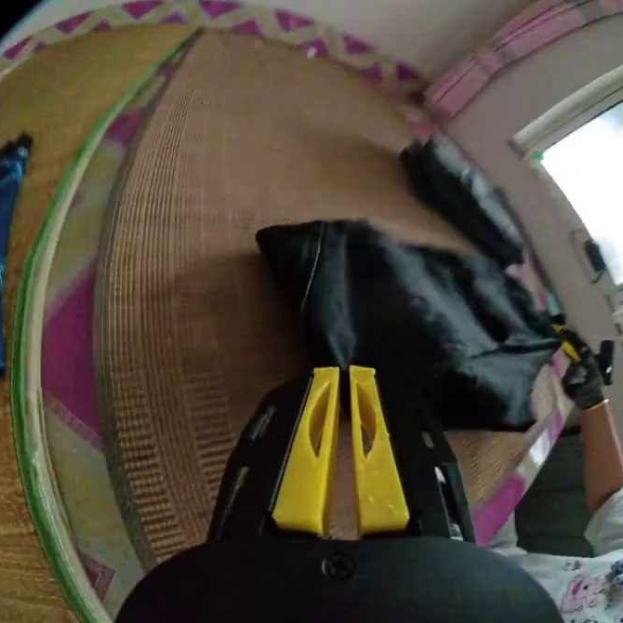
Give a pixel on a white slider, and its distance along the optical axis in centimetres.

There isn't a white slider in this view.

Locate a woven mat and estimate the distance from the camera (centimetres).

x=205, y=283, 27 cm

